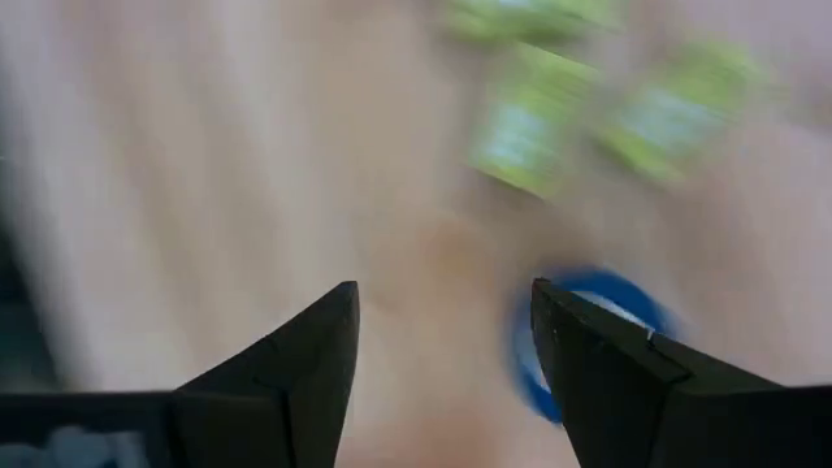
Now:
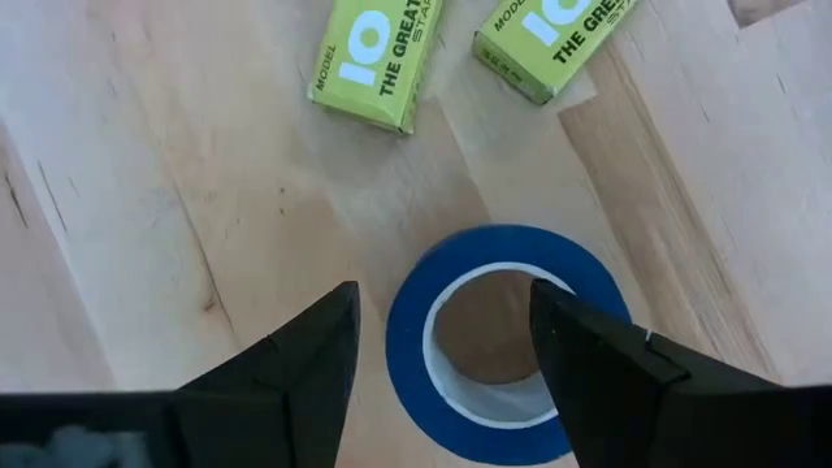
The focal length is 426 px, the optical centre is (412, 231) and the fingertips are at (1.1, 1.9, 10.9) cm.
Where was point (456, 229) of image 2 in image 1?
[564, 265]
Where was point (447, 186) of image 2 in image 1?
[567, 233]
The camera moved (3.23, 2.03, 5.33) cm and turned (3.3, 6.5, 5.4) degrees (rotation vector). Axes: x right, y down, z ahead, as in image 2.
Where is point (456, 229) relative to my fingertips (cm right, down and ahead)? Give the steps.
In image 1: (564, 265)
Lens distortion: small
Corrected for the turn = (564, 265) rotated by (-3.3, -6.5, -5.4) degrees = (516, 276)
Shift in x = 516 - 456 = 60 px
Pixels from centre = 516 - 412 = 104 px
Depth = (focal length · move right - pixels from centre · move ahead) / shift = (426 · 3.23 - 104 · 5.33) / 60 = (1375.98 - 554.32) / 60 = 821.66 / 60 = 13.7 cm
Right of the camera = (x - centre x) · depth / focal length = (456 - 412) · 13.7 / 426 = 1.4 cm
Down from the camera = (y - centre y) · depth / focal length = (229 - 231) · 13.7 / 426 = -0.1 cm
Offset = (right, down, depth) - fingertips = (1.4, -0.1, 13.7) - (1.1, 1.9, 10.9) = (0.3, -2.0, 2.8) cm
If I closed now, would that point be between the fingertips? no
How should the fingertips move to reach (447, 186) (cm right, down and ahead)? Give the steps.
In image 1: (567, 233)
Lens distortion: small
Corrected for the turn = (567, 233) rotated by (-3.3, -6.5, -5.4) degrees = (515, 245)
Shift in x = 515 - 447 = 68 px
Pixels from centre = 515 - 412 = 103 px
Depth = (focal length · move right - pixels from centre · move ahead) / shift = (426 · 3.23 - 103 · 5.33) / 68 = (1375.98 - 548.99) / 68 = 826.99 / 68 = 12.2 cm
Right of the camera = (x - centre x) · depth / focal length = (447 - 412) · 12.2 / 426 = 1.0 cm
Down from the camera = (y - centre y) · depth / focal length = (186 - 231) · 12.2 / 426 = -1.3 cm
Offset = (right, down, depth) - fingertips = (1.0, -1.3, 12.2) - (1.1, 1.9, 10.9) = (-0.1, -3.2, 1.3) cm
If I closed now, would that point be between the fingertips? no
